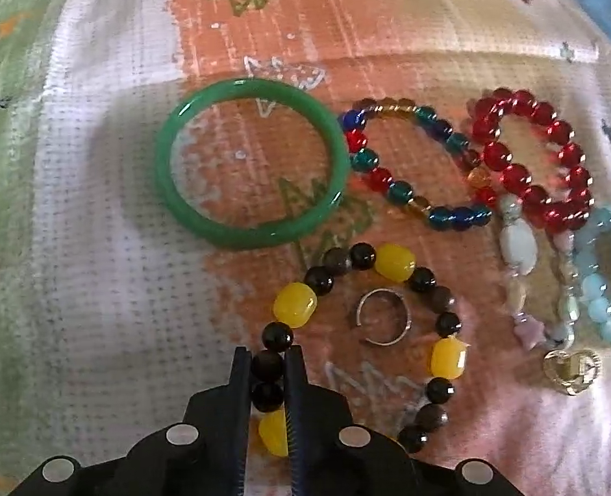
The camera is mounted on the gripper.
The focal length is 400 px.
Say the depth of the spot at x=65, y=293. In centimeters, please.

About 12.0 cm

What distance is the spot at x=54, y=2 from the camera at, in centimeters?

About 16.9 cm

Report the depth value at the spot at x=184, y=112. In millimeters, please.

About 149 mm

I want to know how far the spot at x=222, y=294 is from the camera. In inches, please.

About 5.1 in

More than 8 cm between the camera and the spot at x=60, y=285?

Yes

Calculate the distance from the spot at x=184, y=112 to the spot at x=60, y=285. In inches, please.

About 3.3 in

